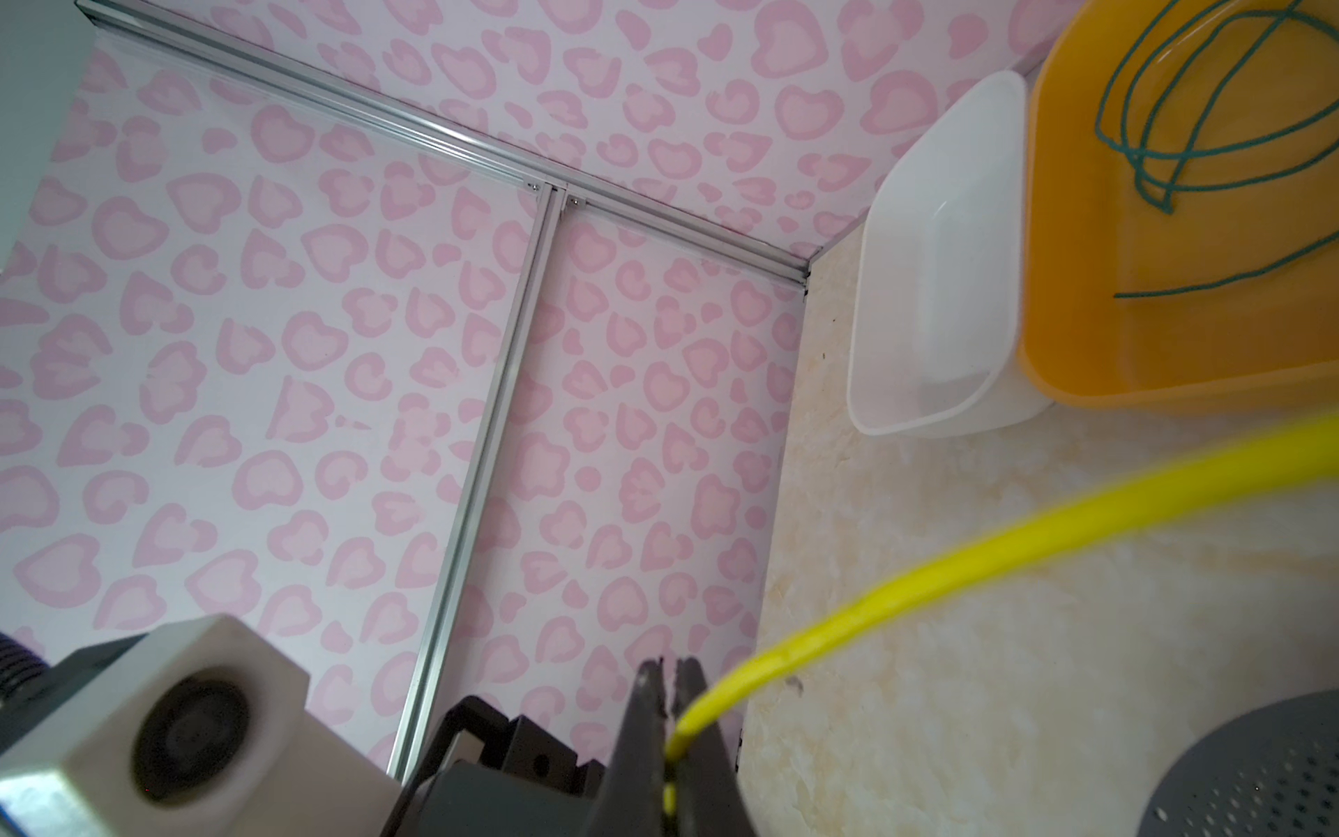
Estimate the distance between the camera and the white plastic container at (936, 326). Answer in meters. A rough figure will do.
around 0.43 m
